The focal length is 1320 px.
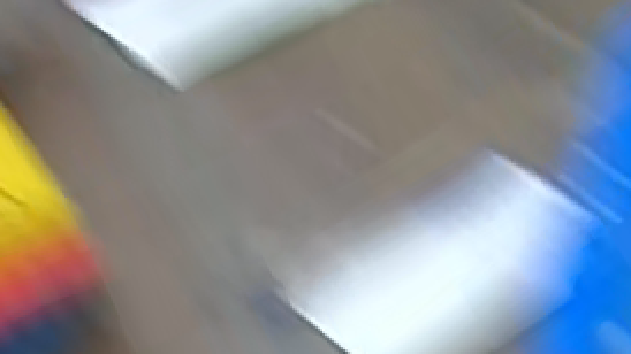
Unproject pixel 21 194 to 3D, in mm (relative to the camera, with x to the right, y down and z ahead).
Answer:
(-122, 7, 567)

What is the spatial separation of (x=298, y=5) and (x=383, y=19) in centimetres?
10.5

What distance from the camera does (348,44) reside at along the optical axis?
0.761 meters

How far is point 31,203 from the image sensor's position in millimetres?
564

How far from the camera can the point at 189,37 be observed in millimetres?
854

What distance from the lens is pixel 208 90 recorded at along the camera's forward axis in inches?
29.39

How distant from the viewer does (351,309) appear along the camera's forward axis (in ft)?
1.887

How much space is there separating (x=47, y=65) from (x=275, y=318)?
25.7cm

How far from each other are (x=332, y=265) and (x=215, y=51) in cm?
32.3

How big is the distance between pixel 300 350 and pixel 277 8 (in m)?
0.374

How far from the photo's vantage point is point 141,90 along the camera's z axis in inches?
28.86

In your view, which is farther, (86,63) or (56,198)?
(86,63)

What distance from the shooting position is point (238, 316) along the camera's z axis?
54.7cm

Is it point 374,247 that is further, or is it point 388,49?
point 388,49

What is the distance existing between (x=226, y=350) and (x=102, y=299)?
5.3cm

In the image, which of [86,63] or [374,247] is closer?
[374,247]

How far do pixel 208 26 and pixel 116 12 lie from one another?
5.9 centimetres

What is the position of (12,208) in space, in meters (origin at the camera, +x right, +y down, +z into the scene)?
(-0.125, 0.013, 0.566)

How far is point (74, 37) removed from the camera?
73.7 cm

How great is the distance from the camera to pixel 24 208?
1.848 feet

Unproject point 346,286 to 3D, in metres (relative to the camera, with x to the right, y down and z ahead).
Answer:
(0.014, 0.047, 0.575)
